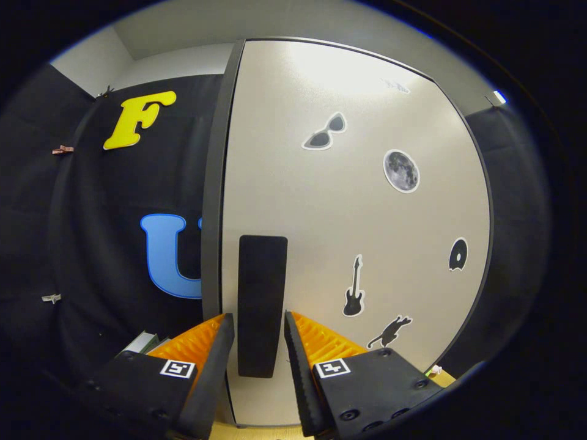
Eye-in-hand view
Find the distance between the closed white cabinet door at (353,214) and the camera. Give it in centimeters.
15.9 centimeters
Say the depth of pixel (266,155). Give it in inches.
5.9 inches
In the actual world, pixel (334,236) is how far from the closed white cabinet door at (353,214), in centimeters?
2.6 centimeters
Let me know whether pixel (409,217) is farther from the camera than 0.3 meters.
Nope
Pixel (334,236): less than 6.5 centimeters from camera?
Nope
